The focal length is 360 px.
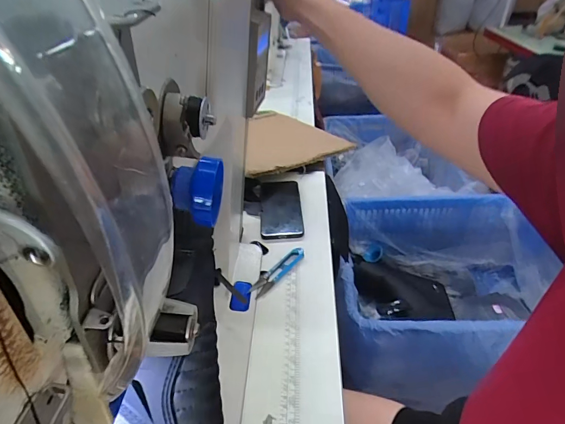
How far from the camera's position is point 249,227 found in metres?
0.667

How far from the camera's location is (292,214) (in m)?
0.682

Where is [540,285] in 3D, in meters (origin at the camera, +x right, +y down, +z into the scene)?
(0.752, 0.215, 1.039)

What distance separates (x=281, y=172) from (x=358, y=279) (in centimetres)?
44.9

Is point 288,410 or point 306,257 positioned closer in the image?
point 288,410

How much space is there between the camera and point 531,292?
108.0 centimetres

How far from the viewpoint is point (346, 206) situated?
106.9 cm

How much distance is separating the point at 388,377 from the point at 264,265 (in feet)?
1.263

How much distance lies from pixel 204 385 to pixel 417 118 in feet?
1.181

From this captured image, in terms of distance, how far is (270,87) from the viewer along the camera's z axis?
5.661 ft

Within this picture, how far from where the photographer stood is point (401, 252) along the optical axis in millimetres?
1159

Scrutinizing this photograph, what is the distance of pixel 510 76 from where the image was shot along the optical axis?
1.701 metres

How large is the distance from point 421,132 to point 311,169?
0.421 meters

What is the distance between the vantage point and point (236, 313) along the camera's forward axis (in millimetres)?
510

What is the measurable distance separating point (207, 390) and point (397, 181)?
1.083 m

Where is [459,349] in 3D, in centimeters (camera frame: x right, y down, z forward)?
(34.0, 26.4, 68.3)

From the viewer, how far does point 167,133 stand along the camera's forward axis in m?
0.165

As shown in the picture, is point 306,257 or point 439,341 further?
point 439,341

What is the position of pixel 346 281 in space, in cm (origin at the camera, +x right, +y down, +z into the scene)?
(14.3, 15.5, 79.3)

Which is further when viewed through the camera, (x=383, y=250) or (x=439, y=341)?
(x=383, y=250)

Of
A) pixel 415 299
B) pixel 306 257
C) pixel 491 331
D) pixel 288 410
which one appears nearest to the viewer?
pixel 288 410

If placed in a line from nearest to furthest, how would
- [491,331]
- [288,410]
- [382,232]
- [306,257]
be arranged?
[288,410] → [306,257] → [491,331] → [382,232]

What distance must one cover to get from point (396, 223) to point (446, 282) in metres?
0.253
